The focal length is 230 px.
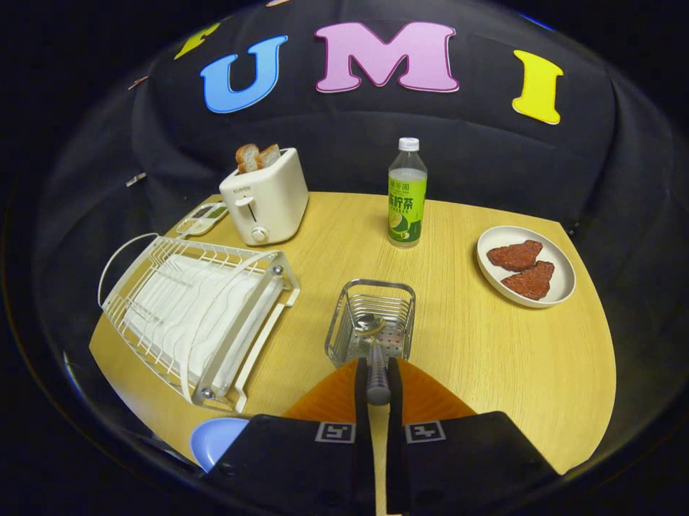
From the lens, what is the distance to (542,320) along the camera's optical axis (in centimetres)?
24.1

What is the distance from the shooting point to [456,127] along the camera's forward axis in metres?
0.445

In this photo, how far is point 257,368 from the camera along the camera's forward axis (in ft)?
0.880

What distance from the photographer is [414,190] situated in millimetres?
325

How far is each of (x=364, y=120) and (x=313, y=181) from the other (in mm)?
256

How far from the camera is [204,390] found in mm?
174

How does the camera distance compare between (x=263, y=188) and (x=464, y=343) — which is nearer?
(x=464, y=343)

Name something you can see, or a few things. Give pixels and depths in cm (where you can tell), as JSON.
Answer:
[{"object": "spoon", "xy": [375, 351]}, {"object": "basket", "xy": [383, 284], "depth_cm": 23.1}]

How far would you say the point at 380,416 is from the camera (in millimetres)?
196

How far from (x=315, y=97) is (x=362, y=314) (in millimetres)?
590

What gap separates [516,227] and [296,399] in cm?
49.7

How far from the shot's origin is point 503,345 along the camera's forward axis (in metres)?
0.232

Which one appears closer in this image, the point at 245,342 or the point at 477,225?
the point at 245,342

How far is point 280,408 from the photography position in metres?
0.221

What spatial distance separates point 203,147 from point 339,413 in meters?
0.915

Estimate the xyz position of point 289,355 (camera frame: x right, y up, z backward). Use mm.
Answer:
(-77, -145, -281)

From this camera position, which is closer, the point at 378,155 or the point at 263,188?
the point at 263,188

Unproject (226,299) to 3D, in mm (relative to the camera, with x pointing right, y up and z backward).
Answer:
(-198, -74, -350)
